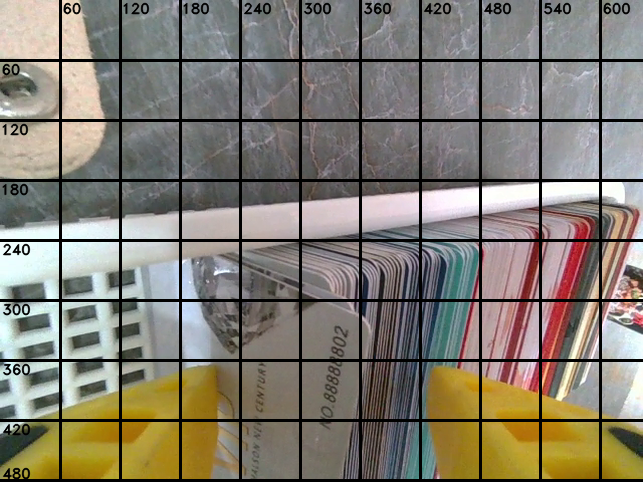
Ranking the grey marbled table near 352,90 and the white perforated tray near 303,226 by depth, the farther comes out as the grey marbled table.
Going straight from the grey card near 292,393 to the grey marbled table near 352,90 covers 3 in.
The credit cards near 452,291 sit 4 in from the camera.
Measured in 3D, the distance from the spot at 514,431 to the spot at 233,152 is 4 in.
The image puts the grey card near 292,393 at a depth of 3 in.
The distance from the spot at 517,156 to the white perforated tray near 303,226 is 6 in.
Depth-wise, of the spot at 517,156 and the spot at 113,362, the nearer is the spot at 113,362.
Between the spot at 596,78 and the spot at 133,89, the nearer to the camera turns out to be the spot at 133,89.
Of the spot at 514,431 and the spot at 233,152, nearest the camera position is the spot at 514,431.
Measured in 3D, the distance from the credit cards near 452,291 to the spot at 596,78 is 7 in.
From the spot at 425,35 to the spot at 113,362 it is 5 in.
